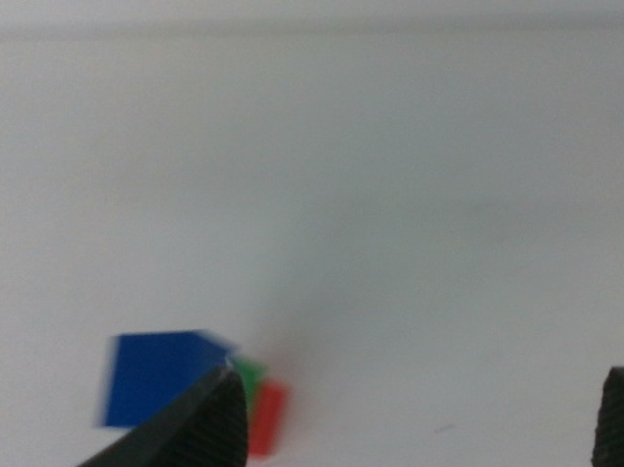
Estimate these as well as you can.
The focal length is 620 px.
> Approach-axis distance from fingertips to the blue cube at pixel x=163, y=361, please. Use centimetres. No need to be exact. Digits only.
21
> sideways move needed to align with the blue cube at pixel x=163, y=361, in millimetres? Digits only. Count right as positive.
-136
